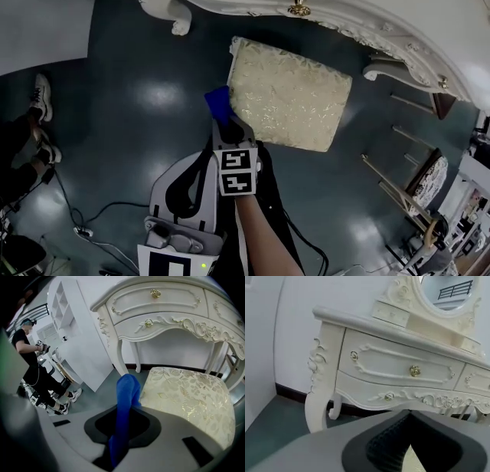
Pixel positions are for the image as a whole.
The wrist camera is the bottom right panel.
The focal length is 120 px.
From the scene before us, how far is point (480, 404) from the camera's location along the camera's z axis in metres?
0.374

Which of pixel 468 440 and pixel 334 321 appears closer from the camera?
pixel 468 440

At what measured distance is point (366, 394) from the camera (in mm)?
342

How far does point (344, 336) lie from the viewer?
0.969ft

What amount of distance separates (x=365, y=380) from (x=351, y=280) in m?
0.582

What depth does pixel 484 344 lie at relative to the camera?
24.23 inches

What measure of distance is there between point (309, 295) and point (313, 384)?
1.862 ft

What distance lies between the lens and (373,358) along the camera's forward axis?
29.1 centimetres

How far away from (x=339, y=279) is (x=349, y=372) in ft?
1.874

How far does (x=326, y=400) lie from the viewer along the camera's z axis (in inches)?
14.76

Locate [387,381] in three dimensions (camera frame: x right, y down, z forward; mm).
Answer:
(51, 21, 321)

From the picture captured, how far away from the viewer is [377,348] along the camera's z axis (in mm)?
276

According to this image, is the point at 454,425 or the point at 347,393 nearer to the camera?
the point at 454,425

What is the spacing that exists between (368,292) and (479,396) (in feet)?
2.534

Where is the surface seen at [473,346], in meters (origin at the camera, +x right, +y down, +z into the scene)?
(0.638, -0.147, 0.514)

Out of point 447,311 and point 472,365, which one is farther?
point 447,311

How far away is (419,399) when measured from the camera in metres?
0.366
